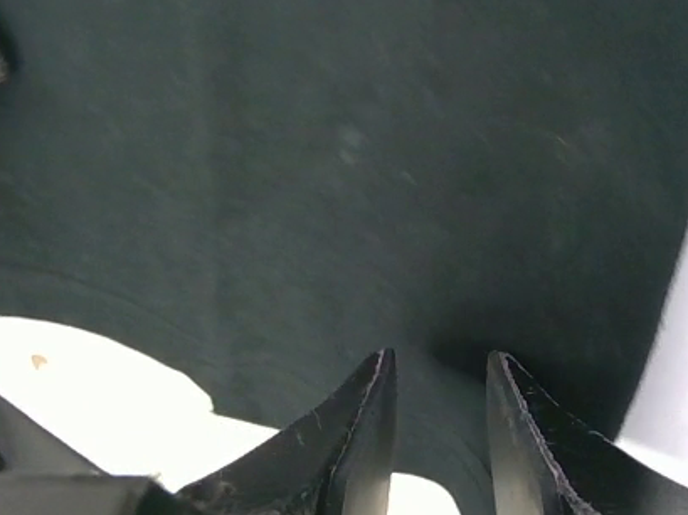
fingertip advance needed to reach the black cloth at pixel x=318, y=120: 4 cm
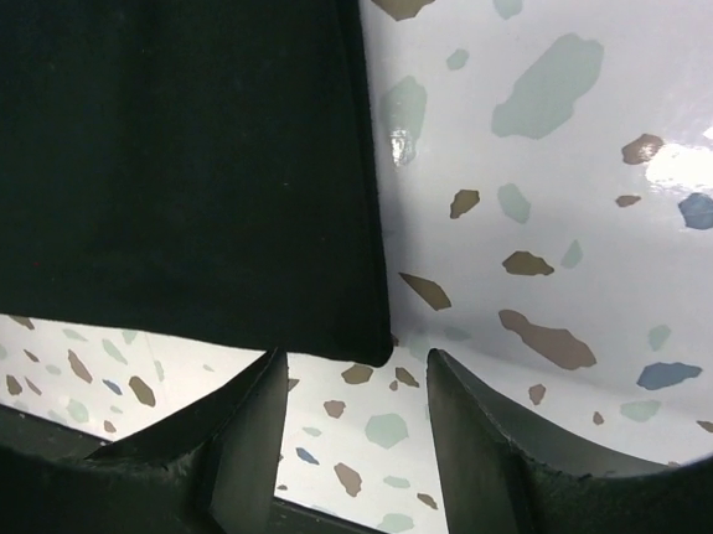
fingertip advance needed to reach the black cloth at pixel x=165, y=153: 5 cm
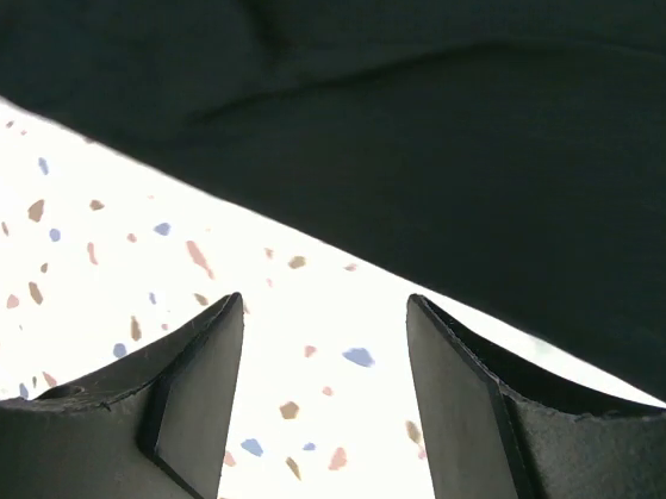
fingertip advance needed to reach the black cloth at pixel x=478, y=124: 9 cm
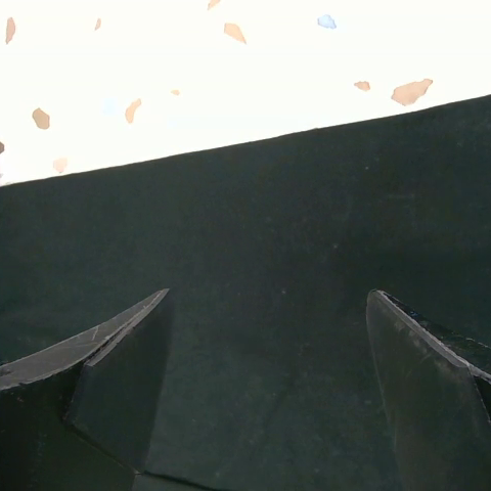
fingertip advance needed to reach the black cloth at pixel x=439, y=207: 6 cm
